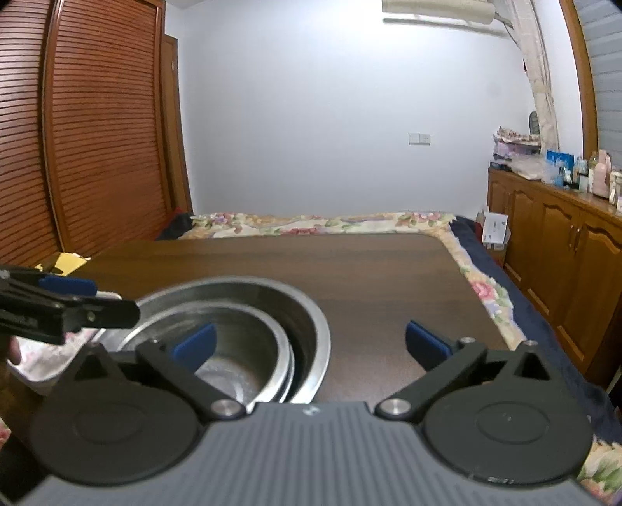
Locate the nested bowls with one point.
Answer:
(271,318)

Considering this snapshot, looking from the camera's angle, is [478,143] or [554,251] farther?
[478,143]

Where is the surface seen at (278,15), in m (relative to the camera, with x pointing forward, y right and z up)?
(1.607, -0.262, 1.875)

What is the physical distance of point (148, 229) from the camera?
1208 mm

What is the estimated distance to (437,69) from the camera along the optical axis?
1.614 metres

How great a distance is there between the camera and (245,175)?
217.4 cm

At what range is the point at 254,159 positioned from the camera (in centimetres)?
211.1

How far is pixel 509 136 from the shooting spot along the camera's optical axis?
4.881 ft

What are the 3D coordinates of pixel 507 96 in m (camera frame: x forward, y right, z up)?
(1.549, 1.503, 1.239)

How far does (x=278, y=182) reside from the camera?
2.157 metres

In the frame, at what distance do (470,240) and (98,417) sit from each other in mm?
1280

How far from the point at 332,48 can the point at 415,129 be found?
864 millimetres

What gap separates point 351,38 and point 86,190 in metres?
1.959

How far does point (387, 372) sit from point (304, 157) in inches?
80.39

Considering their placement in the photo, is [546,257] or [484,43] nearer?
[546,257]

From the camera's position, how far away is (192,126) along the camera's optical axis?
2068 mm

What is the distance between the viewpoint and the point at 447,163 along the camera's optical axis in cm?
188.4

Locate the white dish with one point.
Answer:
(39, 350)

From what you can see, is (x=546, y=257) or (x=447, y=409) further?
(x=546, y=257)
